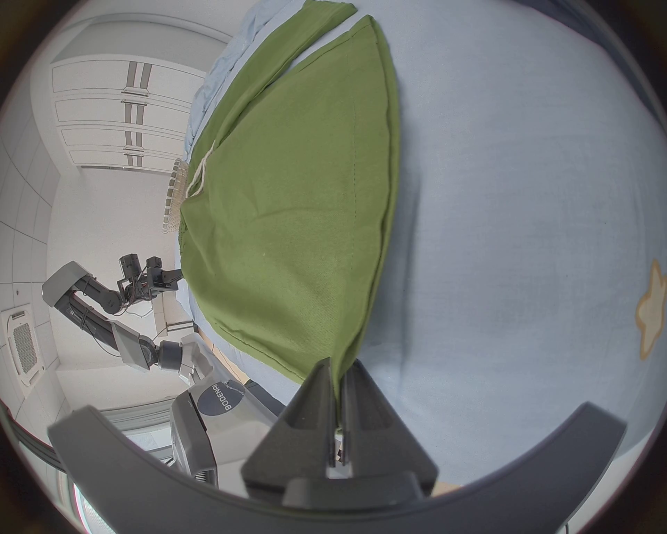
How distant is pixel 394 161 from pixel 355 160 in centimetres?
2.2

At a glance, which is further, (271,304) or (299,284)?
(271,304)

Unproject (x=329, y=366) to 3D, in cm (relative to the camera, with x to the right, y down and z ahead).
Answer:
(-0.2, 4.7, 7.9)

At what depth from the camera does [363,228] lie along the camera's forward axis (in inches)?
3.25

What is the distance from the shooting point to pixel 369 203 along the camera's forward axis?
0.262ft

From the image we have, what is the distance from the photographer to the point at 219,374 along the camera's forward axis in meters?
0.263

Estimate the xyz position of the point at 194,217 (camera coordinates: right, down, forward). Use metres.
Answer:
(-0.241, -0.087, 0.259)

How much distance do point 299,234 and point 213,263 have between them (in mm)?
176

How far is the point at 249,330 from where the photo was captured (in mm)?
151

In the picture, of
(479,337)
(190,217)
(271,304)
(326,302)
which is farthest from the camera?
(190,217)

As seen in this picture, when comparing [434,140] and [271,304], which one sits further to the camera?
[271,304]

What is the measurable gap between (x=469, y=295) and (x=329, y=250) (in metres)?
0.070

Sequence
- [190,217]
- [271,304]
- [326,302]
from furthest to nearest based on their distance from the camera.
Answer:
[190,217]
[271,304]
[326,302]

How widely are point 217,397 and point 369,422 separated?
0.279 metres

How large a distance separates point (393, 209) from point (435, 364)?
0.234 ft

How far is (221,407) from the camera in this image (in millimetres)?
186

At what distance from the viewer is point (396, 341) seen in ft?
0.260

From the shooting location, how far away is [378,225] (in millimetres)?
77

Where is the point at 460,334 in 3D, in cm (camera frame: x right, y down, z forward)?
(5.1, 2.7, 6.0)

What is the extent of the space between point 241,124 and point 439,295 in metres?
0.245

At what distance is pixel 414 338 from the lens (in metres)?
0.074

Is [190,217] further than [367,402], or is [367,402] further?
[190,217]

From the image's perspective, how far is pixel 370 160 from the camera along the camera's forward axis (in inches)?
3.08
